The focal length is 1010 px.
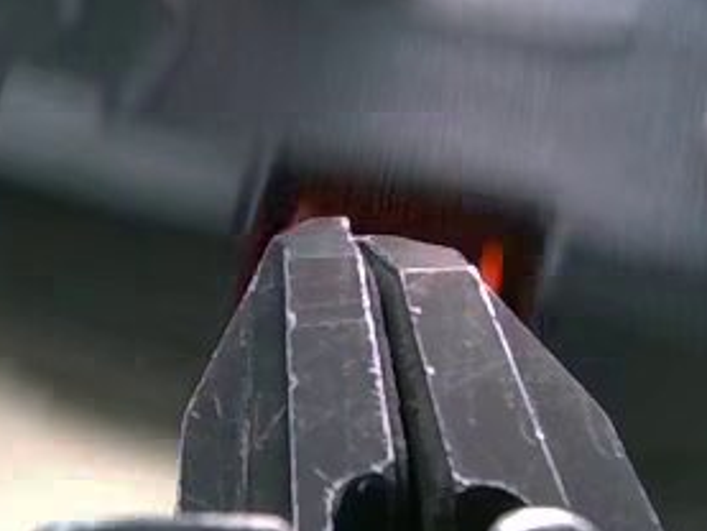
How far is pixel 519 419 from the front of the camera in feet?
0.203

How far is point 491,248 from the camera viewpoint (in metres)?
0.120

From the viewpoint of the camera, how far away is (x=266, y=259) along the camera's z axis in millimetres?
79

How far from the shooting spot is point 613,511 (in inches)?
2.21

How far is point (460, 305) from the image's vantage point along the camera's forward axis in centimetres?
7.3

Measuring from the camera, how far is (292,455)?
2.31 inches

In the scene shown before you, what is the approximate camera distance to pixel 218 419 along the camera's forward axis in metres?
0.065

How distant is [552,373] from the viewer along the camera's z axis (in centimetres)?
6.7
